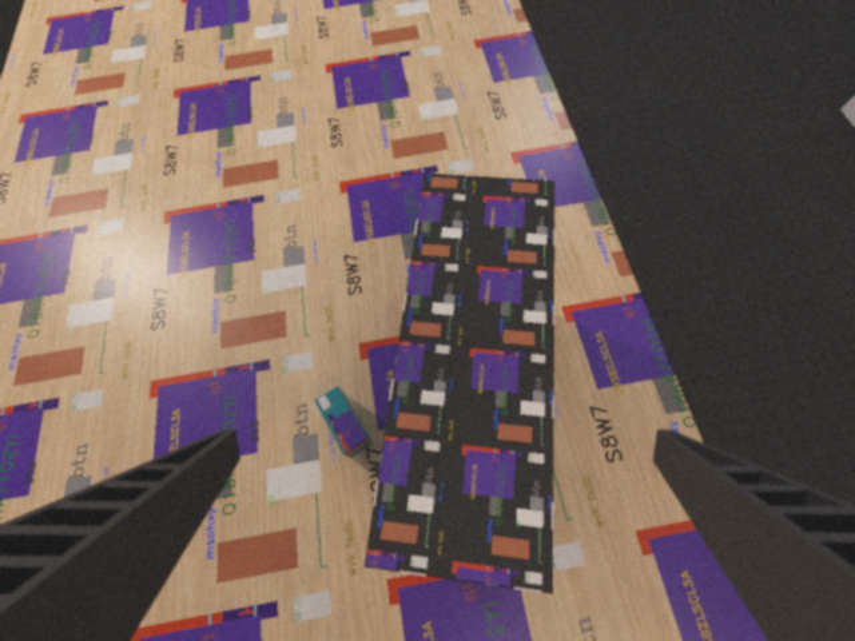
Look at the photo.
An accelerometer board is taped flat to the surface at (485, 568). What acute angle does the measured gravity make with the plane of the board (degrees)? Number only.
90
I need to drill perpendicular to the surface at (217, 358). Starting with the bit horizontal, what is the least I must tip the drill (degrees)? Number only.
90
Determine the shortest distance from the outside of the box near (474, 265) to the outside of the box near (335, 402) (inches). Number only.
1.4
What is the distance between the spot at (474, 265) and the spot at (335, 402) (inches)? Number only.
7.2
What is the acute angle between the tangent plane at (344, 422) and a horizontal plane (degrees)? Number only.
0
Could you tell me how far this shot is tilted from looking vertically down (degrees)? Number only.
23
